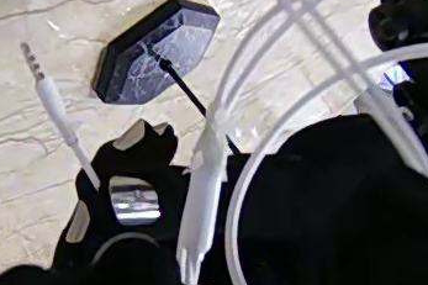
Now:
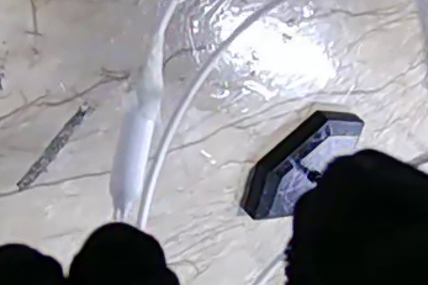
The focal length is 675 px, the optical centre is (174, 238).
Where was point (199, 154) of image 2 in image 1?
[45, 25]
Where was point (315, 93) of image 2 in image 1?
out of view
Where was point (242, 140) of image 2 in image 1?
[92, 16]
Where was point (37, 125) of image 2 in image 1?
out of view
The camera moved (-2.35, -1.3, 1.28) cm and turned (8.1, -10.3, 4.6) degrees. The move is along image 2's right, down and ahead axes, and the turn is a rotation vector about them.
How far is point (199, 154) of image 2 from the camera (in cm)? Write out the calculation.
In image 1: (45, 25)
Lens distortion: small
With the camera's turn undone = (45, 25) rotated by (-8.1, 10.3, -4.6) degrees = (158, 135)
Parallax in x = 158 - 199 = -41 px
Pixels from centre = 158 - 174 = -16 px
Depth = (focal length * move right - pixels from centre * move ahead) / parallax = (675 * (-2.35) - (-16) * 1.28) / (-41) = (-1586.25 - (-20.48)) / (-41) = -1565.77 / (-41) = 38.2 cm
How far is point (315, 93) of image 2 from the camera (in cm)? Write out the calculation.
In image 1: out of view, so can't triangulate
Depth: about 40.6 cm
